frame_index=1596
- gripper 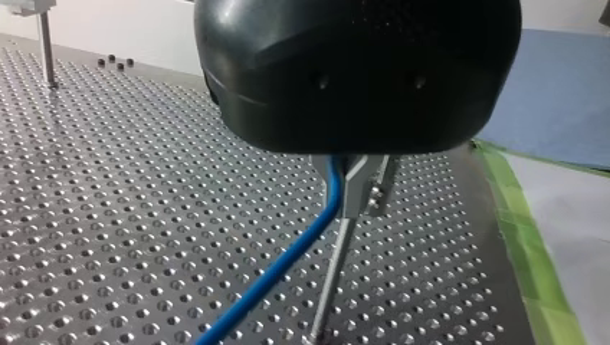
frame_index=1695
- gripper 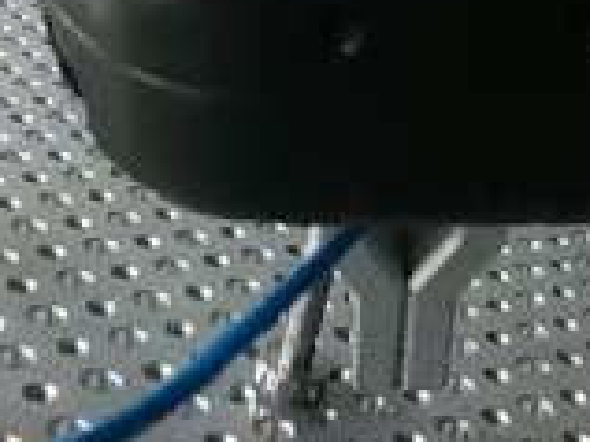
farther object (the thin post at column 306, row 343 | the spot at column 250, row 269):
the spot at column 250, row 269
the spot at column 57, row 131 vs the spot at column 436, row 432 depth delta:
0.112 m
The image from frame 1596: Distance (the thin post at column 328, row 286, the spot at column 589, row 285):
0.281 m
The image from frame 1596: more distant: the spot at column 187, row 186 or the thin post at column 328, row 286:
the spot at column 187, row 186
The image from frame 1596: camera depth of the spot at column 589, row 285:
0.395 m
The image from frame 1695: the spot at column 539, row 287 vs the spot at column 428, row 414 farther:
the spot at column 539, row 287
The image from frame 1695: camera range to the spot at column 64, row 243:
0.301 m
